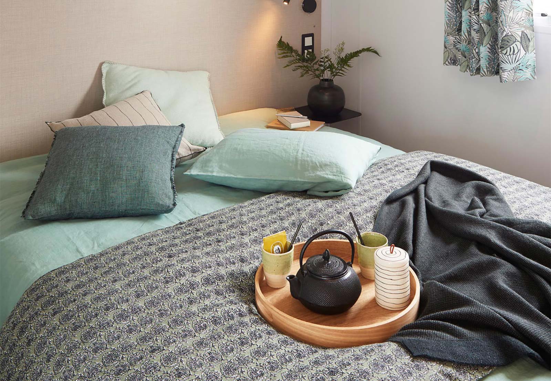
Point (x=42, y=114) — depth (centimeters)? No need to be exact.
Answer:
276 cm
The striped cylindrical container near (x=392, y=277) — depth (centimeters)? No need to be exact.
Answer:
163 cm
The cast iron teapot near (x=326, y=281) — depth (centimeters)? No need to be exact.
Answer:
160 cm
The round wooden tray near (x=333, y=325) — depth (centimeters)? No need to be exact.
Answer:
163 cm
